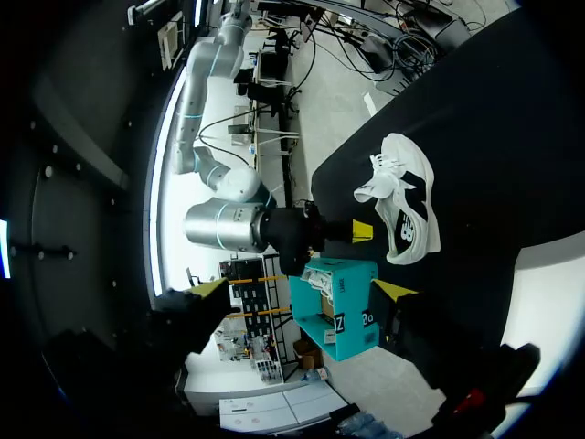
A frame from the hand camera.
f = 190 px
Prompt: how far apart the shoe at (407, 196) and the surface at (354, 129)
Use metres. Number only.
Response: 1.62

Prompt: am i right that the shoe at (407, 196) is further from camera than the surface at (256, 97)
(yes/no)
Response: No

Prompt: Could you estimate how far the surface at (166, 219) is from the camera? Use metres. Number only.
Response: 2.78

Prompt: What distance separates the surface at (252, 331) from the camera? Use metres. Number only.
Response: 2.51

